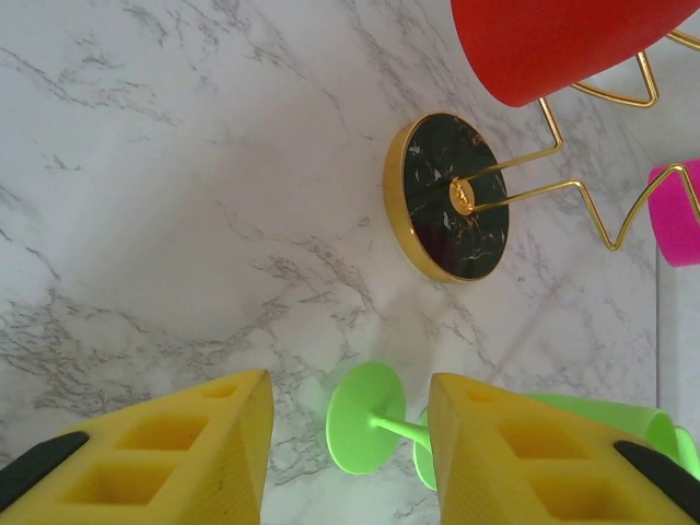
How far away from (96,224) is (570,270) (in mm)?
524

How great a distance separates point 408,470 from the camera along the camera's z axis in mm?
332

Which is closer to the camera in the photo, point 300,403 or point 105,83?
point 105,83

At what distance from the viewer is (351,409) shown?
287 mm

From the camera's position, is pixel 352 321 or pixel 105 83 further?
pixel 352 321

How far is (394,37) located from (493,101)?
0.507 ft

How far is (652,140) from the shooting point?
0.762 m

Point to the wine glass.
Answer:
(366,416)

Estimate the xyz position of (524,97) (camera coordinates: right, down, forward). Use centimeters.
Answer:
(8.6, -8.0, 20.8)

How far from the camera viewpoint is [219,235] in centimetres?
26.1

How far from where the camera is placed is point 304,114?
1.022ft

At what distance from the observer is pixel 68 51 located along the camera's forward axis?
22.1 centimetres

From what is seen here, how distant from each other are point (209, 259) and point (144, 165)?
0.063 meters

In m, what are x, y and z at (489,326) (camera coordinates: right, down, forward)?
(0.139, 0.065, 0.421)

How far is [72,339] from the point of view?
0.207 m

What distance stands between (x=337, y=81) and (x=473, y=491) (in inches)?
12.78

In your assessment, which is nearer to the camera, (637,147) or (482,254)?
(482,254)

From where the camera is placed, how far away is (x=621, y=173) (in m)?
0.699
